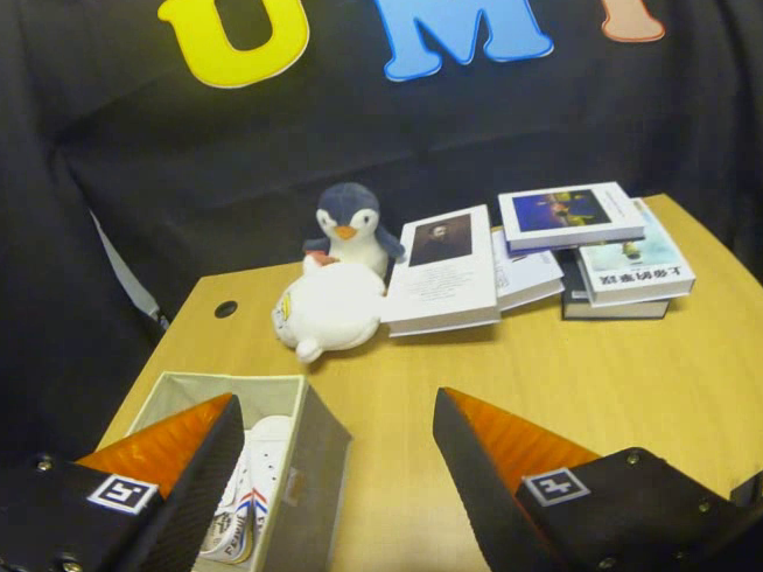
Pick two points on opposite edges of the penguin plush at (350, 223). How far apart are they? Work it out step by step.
Physical span ≈ 14.5 cm
Edge pixels: (316, 212), (397, 240)
Span in pixels = √((397 - 316)² + (240 - 212)²) = 86 px
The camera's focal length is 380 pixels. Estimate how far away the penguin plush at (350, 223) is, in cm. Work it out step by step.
Depth = focal length × physical span / span in pixels = 380 × 14.5 / 86 = 64.1 cm
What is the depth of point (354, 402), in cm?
49.1
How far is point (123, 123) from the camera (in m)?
0.80
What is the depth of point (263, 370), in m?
0.61
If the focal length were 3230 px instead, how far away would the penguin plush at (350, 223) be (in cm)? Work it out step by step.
Depth = focal length × physical span / span in pixels = 3230 × 14.5 / 86 = 544.6 cm
